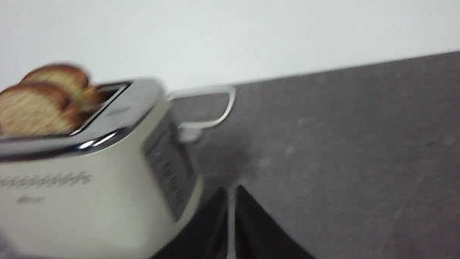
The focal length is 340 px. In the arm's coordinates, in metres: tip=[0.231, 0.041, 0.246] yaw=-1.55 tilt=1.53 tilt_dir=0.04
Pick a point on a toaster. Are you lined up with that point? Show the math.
Toaster: at (78, 200)
Going straight down, the gripper lands: below the picture
Error right in the picture ≈ -0.180 m
Error up in the picture ≈ 0.174 m
Picture right, in the arm's axes = (cos(yaw), sin(yaw)) = (cos(-1.55), sin(-1.55)) = (0.021, -1.000)
Picture up, in the arm's axes = (-sin(yaw), cos(yaw)) = (1.000, 0.021)
Move = error right · picture right + error up · picture up = -0.180 · (0.021, -1.000) + 0.174 · (1.000, 0.021) = (0.170, 0.184) m
Goal = tip + move = (0.231, 0.041) + (0.170, 0.184) = (0.401, 0.225) m
Length of the move = √(0.170² + 0.184²) = 0.251 m
Lined up (within 0.02 m)? 0.251 ≥ 0.02, so no
